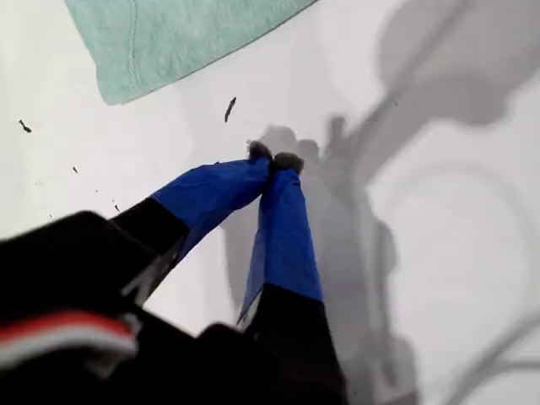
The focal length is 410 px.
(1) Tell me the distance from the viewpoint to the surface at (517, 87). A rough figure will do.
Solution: 140 millimetres
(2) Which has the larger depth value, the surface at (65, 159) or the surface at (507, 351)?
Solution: The surface at (65, 159)
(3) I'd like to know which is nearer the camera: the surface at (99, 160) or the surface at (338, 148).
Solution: The surface at (338, 148)
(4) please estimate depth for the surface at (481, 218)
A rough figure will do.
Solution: 155 millimetres
